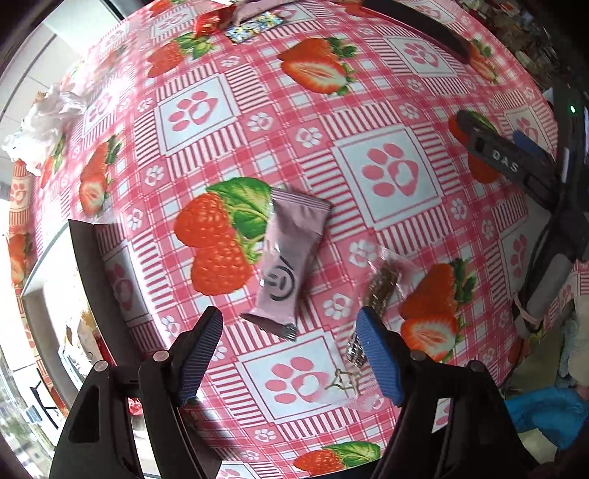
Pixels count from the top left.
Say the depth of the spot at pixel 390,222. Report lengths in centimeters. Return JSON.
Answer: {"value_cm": 16.5}
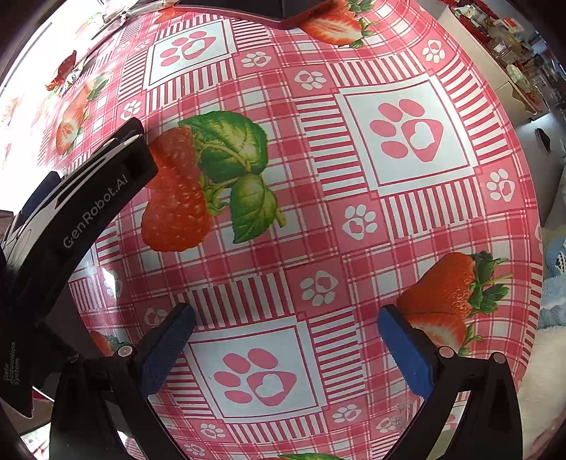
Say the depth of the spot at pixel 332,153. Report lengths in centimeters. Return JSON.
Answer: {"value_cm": 22.0}
